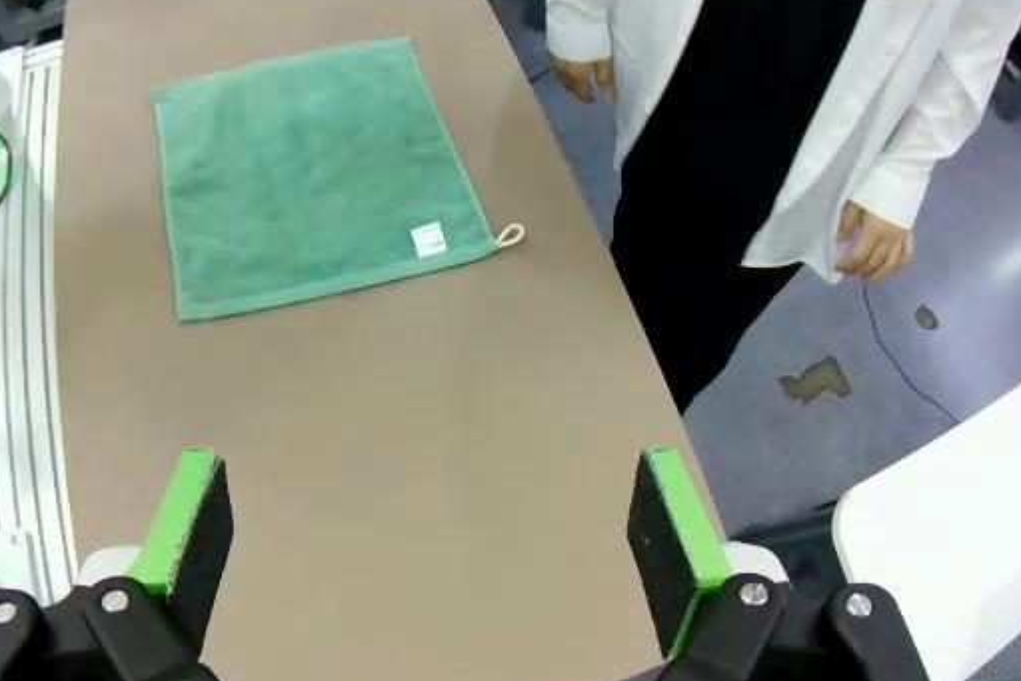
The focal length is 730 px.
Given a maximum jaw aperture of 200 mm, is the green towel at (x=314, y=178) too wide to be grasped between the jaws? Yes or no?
Yes
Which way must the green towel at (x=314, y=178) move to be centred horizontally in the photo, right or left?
right
